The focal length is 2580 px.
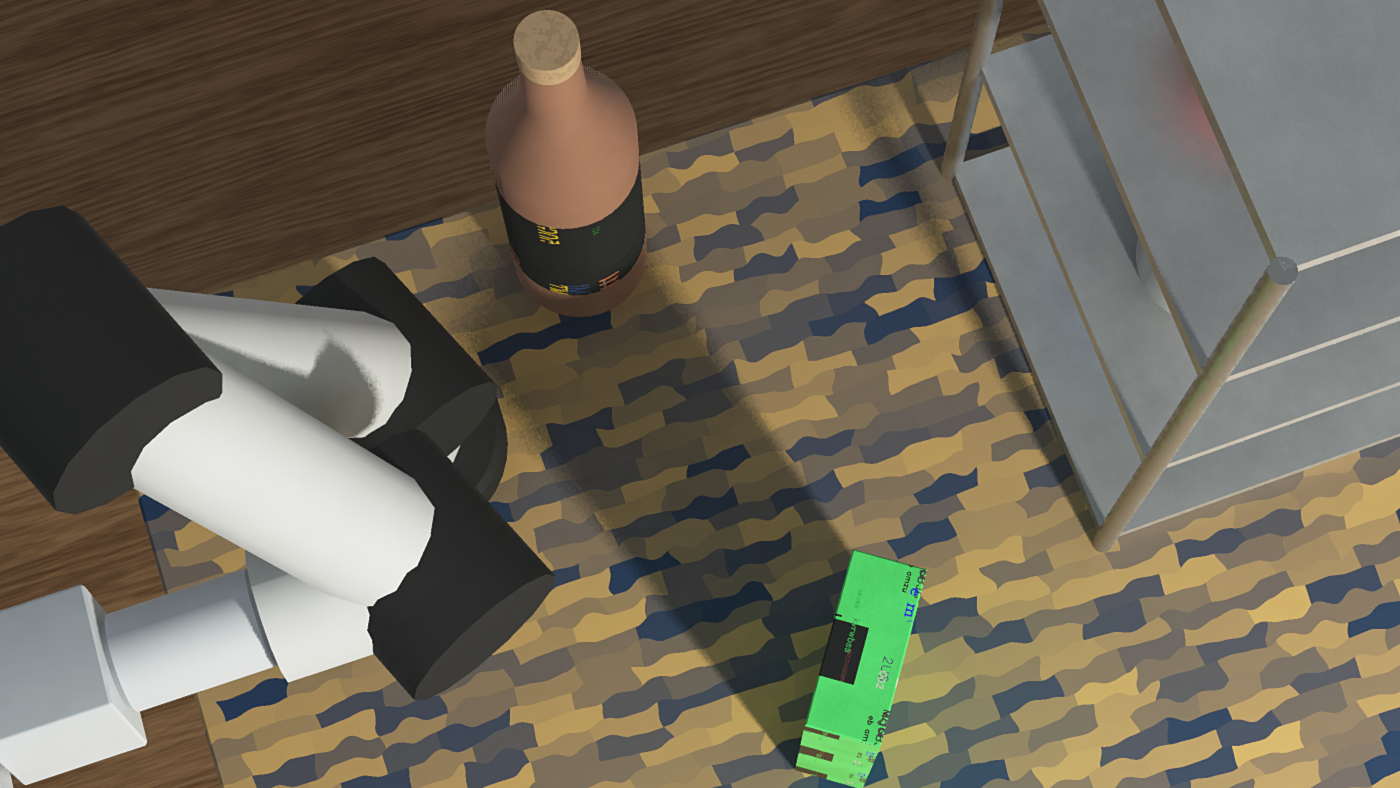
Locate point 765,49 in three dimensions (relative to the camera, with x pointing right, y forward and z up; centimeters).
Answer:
(5.8, 226.7, 30.3)

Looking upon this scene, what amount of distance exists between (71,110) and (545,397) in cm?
96.9

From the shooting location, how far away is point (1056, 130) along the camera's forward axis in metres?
1.309

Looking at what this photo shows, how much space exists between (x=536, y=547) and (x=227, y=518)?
0.391 meters

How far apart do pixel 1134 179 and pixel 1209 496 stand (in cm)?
32.8

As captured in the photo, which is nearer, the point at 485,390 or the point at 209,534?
the point at 485,390

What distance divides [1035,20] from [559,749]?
109.0cm

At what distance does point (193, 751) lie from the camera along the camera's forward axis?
82.83 inches

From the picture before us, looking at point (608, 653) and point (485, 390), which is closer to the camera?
point (485, 390)

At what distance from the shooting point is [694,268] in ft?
4.801

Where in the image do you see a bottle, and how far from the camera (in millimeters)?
(567, 173), 1260 millimeters

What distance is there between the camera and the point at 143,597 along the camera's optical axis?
2.139 metres

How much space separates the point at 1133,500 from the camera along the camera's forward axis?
129.9 cm

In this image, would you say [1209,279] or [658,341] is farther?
[658,341]

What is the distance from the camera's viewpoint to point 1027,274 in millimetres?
1451

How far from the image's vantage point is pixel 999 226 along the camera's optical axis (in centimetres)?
145.9

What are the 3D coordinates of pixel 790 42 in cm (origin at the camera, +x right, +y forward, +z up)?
(8.0, 226.9, 30.9)

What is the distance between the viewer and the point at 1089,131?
4.295 feet
